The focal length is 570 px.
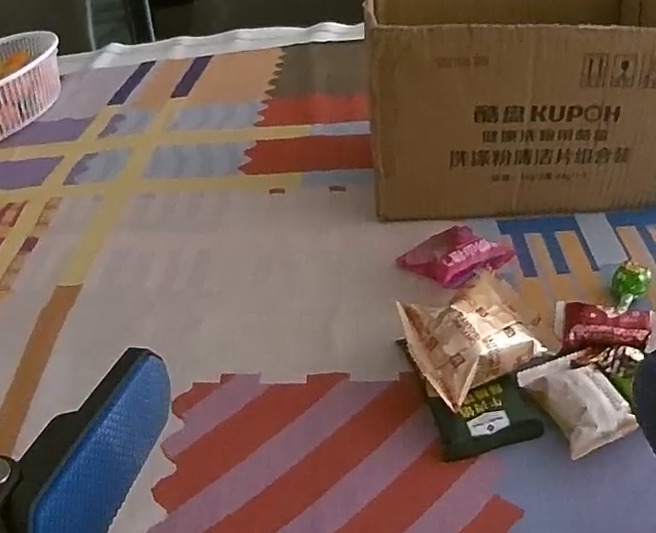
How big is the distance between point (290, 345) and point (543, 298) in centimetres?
16.1

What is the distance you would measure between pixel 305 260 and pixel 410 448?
16.2cm

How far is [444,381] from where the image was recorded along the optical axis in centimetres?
27.0

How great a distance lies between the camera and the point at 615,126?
1.123ft

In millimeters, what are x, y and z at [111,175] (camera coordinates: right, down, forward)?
(-209, -81, 513)

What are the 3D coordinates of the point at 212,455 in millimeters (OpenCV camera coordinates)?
(-63, 101, 287)

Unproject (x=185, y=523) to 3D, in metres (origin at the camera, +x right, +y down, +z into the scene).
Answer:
(-0.073, 0.128, 0.257)

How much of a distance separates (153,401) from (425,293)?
0.884 feet

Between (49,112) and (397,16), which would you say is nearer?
(397,16)

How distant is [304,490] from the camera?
267mm

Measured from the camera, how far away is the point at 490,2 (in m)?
0.424

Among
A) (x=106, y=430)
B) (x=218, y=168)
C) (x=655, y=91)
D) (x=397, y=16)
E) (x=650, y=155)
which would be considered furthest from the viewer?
(x=218, y=168)

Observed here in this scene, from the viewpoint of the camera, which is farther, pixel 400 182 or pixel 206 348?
pixel 400 182

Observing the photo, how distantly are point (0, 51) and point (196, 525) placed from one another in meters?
0.768

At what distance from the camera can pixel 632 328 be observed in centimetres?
28.5

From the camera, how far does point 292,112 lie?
572mm

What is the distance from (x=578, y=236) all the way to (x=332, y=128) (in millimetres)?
261

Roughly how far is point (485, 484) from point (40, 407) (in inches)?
10.25

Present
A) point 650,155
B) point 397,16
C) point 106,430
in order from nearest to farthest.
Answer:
1. point 106,430
2. point 650,155
3. point 397,16

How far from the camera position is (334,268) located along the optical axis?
38.6cm

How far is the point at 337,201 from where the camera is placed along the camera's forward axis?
443 millimetres

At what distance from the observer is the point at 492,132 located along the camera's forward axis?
1.166 feet

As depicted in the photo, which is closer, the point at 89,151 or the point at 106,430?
the point at 106,430
